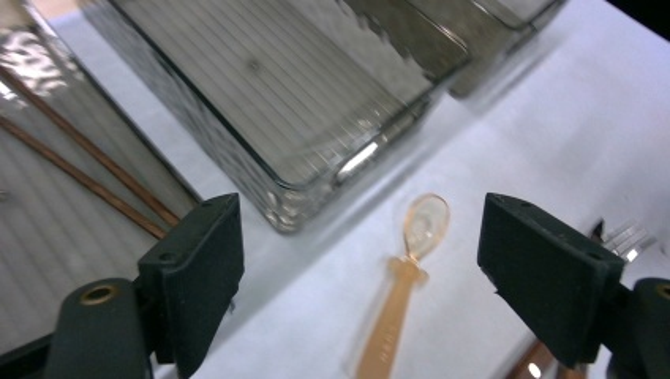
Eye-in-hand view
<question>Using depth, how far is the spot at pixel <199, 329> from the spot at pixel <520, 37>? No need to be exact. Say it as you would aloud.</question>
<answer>twenty-nine centimetres</answer>
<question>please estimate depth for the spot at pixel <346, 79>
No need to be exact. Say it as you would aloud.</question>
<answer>twenty-nine centimetres</answer>
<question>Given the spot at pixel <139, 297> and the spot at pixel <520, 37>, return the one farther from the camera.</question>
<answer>the spot at pixel <520, 37></answer>
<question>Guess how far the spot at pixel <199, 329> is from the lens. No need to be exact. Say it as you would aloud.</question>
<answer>seven centimetres</answer>
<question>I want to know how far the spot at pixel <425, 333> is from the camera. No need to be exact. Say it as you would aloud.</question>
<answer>twenty-one centimetres</answer>
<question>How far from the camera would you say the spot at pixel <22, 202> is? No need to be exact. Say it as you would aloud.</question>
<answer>twenty-one centimetres</answer>
